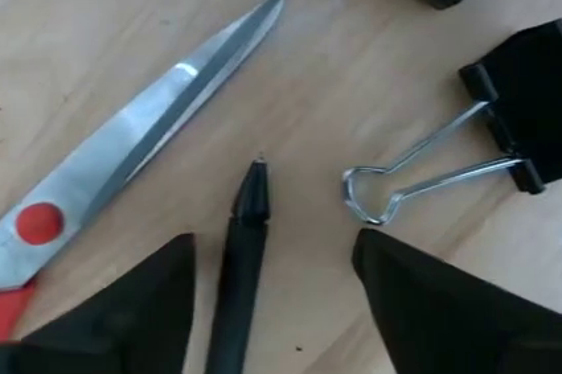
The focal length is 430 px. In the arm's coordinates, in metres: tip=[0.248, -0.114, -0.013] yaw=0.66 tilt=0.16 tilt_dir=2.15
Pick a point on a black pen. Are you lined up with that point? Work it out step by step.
Black pen: pixel (240, 274)
Spot straight below the gripper: (275, 245)
Gap right in the image ≈ -0.009 m
Gap up in the image ≈ -0.003 m
Image right, in the arm's axes = (cos(yaw), sin(yaw)) = (cos(0.66), sin(0.66)) = (0.790, 0.613)
Image up, in the arm's axes = (-sin(yaw), cos(yaw)) = (-0.613, 0.790)
Move = gap right × image right + gap up × image up = -0.009 × (0.790, 0.613) + (-0.003) × (-0.613, 0.790) = (-0.005, -0.008) m
Target = tip + move = (0.248, -0.114) + (-0.005, -0.008) = (0.243, -0.122) m
Length of the move = √((-0.005)² + (-0.008)²) = 0.009 m
Lined up (within 0.02 m)? 0.009 < 0.02, so yes
